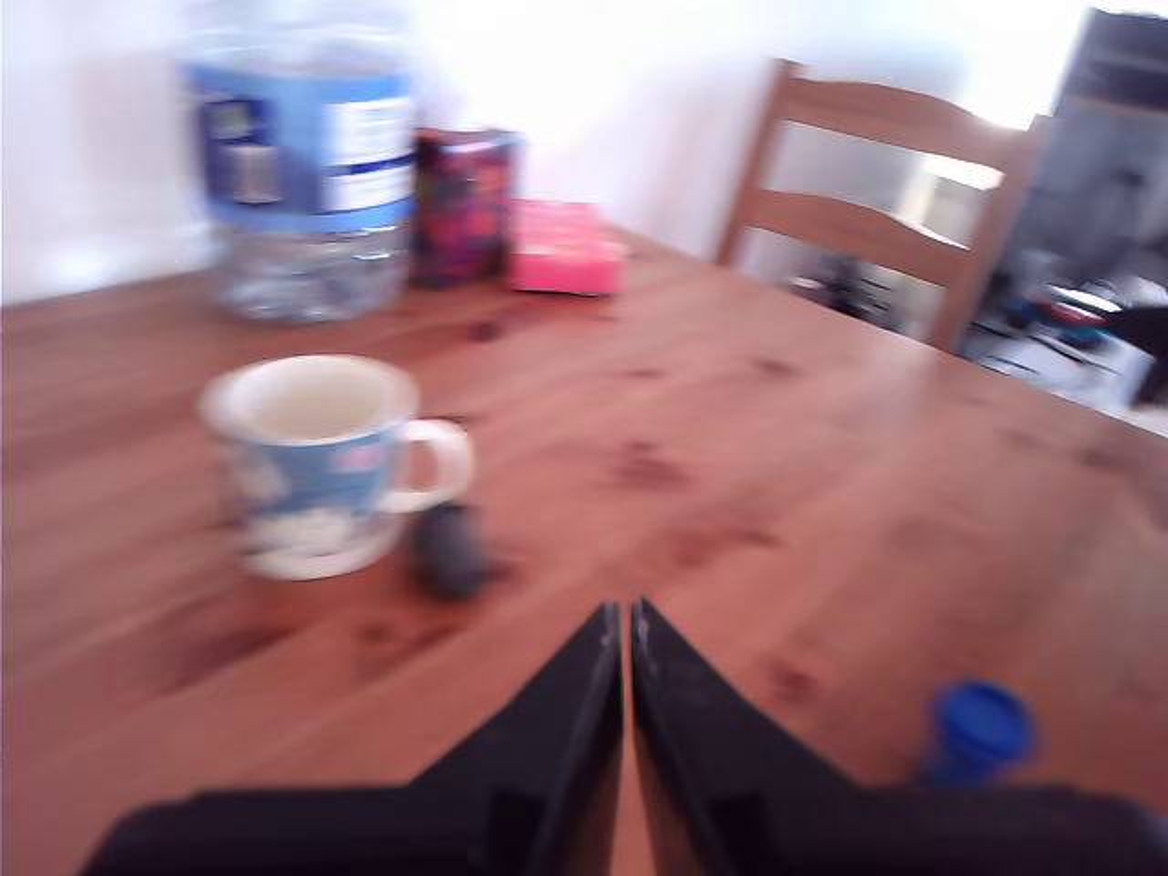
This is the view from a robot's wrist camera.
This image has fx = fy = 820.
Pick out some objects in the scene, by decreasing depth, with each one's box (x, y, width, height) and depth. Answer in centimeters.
- wooden chair: [717, 60, 332, 292]; 94.6 cm
- pink box: [509, 201, 115, 95]; 69.9 cm
- dark red can: [412, 128, 110, 160]; 66.6 cm
- large plastic water bottle: [182, 0, 230, 321]; 53.5 cm
- small black object: [411, 502, 82, 97]; 38.0 cm
- blue floral mug: [201, 356, 272, 224]; 35.2 cm
- blue bottle cap: [938, 681, 99, 82]; 30.8 cm

